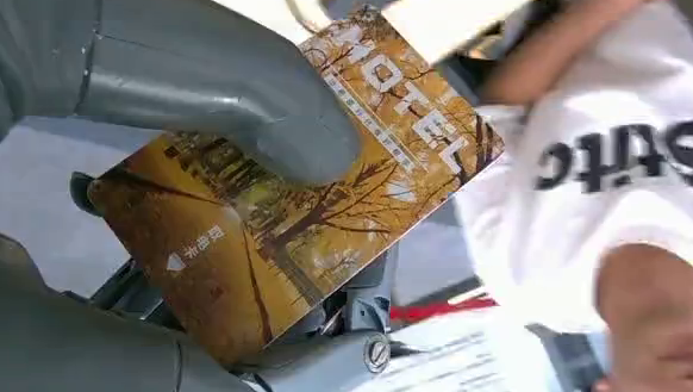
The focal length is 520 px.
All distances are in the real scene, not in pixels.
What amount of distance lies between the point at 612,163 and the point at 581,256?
0.123 m

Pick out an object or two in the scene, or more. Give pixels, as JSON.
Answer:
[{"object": "card", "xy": [297, 188]}]

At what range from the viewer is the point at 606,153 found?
657mm

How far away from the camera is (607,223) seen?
0.628 m

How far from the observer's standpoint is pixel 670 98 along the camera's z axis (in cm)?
64.3

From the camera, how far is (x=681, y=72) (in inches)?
25.41

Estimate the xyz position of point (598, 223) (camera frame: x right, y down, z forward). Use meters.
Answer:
(0.311, 0.034, 0.634)

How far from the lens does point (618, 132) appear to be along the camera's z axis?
658 mm

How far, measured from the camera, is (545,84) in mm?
741

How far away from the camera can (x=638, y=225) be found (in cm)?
61.4

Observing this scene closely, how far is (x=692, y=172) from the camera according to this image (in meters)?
0.615

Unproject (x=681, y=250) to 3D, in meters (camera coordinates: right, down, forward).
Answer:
(0.388, 0.064, 0.590)

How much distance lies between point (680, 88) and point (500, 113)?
22.5 cm

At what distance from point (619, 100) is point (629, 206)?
140 millimetres
